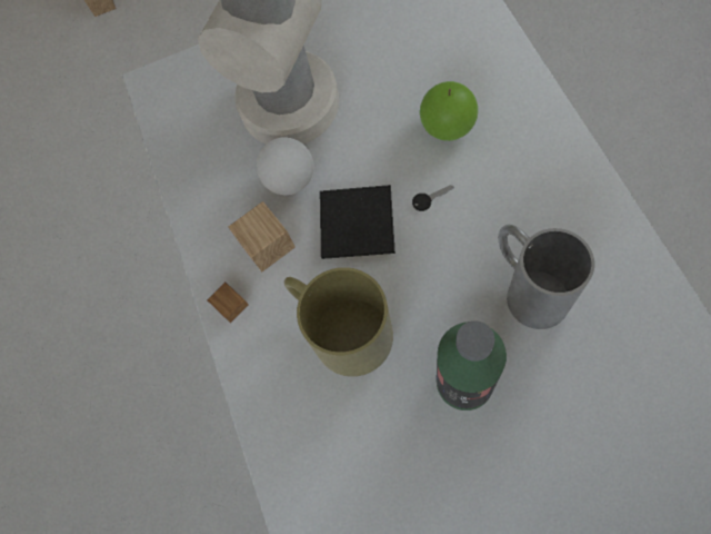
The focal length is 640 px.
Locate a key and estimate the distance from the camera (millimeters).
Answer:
(427, 198), 749 millimeters

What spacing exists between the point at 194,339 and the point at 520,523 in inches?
42.23

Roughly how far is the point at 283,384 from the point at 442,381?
0.626 ft

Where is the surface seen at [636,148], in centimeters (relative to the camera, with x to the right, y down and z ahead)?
(70.0, -29.5, 159.2)

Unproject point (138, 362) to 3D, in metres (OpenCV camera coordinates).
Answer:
(-0.519, 0.227, 1.534)

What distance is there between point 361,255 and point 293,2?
27.6 cm

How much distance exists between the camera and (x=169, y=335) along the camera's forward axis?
1549 millimetres

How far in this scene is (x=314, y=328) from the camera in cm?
69.5

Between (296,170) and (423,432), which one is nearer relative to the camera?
(423,432)

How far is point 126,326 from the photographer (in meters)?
1.570

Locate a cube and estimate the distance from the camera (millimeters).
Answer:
(262,236), 704 millimeters

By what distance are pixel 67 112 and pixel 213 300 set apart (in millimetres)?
1381

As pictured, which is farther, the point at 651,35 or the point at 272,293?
the point at 651,35

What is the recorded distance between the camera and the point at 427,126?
2.450ft

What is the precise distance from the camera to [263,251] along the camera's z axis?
0.706m

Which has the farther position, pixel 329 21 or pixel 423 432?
pixel 329 21

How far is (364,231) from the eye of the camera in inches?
29.07

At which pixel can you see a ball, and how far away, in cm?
(284, 166), 71.8 cm

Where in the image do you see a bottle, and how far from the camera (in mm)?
(469, 365), 527 mm

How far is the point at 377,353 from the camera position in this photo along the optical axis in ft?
2.092

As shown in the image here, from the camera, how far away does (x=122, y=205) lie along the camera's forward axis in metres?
1.697
